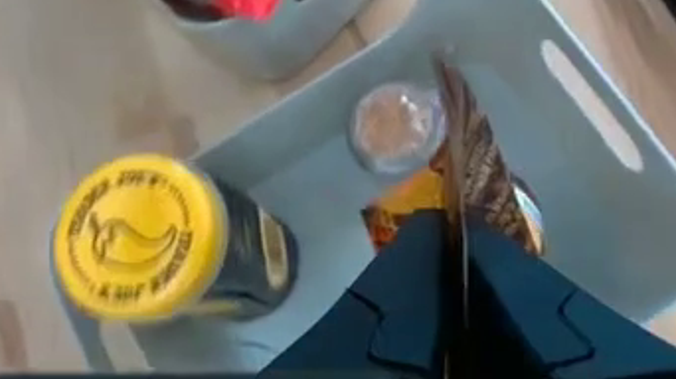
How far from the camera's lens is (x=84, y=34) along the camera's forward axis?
1.139 ft

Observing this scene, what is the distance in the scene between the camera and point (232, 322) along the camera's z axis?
29.5 cm

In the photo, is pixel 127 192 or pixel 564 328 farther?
pixel 127 192

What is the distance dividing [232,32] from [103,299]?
10.9cm

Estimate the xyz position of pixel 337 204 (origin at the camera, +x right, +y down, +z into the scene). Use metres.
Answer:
(0.000, 0.006, 0.296)

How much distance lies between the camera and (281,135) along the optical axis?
0.274 metres

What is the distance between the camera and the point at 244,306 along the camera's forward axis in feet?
0.852

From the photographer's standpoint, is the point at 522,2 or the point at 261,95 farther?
the point at 261,95

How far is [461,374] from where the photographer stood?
0.093m

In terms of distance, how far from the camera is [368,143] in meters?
0.238

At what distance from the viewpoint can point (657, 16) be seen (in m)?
0.285

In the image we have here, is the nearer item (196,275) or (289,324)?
(196,275)

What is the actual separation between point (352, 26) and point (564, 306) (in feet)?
0.866

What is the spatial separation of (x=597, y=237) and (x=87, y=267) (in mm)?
194

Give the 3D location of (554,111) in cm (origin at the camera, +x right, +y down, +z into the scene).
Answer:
(9.0, -3.2, 25.9)

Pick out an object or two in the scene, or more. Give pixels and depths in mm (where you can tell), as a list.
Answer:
- brown packet (475, 180)
- yellow-lidded jar (145, 241): 193 mm
- pale grey bin (635, 206): 226 mm

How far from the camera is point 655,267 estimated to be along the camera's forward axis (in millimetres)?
218

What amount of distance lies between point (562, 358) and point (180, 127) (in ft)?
0.936
